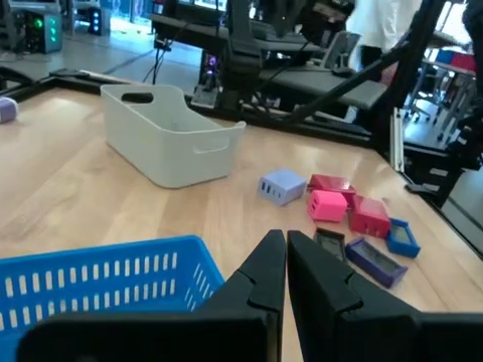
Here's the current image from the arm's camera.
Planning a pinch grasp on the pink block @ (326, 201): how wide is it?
~5.1cm

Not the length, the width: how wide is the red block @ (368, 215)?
~4.9cm

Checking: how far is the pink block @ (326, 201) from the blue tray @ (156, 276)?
~24.5cm

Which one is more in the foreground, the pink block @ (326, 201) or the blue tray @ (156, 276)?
the blue tray

